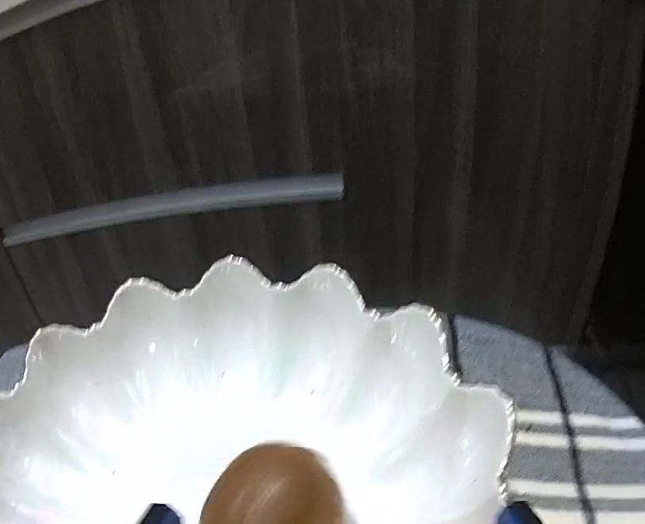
Query: Estimate the distance between the camera and the spot at pixel (633,164). Answer in cm.
Result: about 57.3 cm
Query: Determine the distance from the spot at pixel (556,361) to the spot at pixel (13,421). Answer in cm.
Result: about 34.1 cm
Query: depth from camera for the spot at pixel (105,83)
Answer in cm.
Result: about 61.0 cm
Query: How far does the spot at pixel (467,357) lie from the point of view of this shot? Answer in cm.
Result: about 30.5 cm
Query: Give the depth of the spot at pixel (556,361) relative to the camera. Answer in cm.
Result: about 29.6 cm
Query: Camera-to-spot at pixel (9,90) range? Answer in cm.
Result: about 60.0 cm
Query: Need depth of the spot at pixel (409,185) from the camera. Answer in cm.
Result: about 68.9 cm
